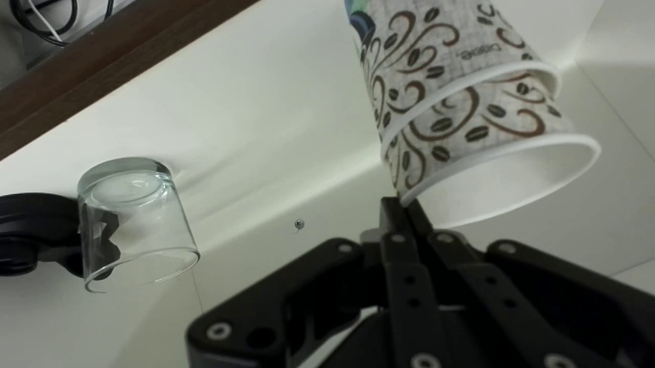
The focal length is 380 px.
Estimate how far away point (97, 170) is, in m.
0.28
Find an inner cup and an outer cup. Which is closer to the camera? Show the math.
Inner cup: at (505, 177), depth ~ 18.5 cm
Outer cup: at (489, 151), depth ~ 13.0 cm
Compare the depths: 13.0 < 18.5
Closer to the camera: outer cup
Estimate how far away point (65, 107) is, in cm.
23.5
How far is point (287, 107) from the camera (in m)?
0.31
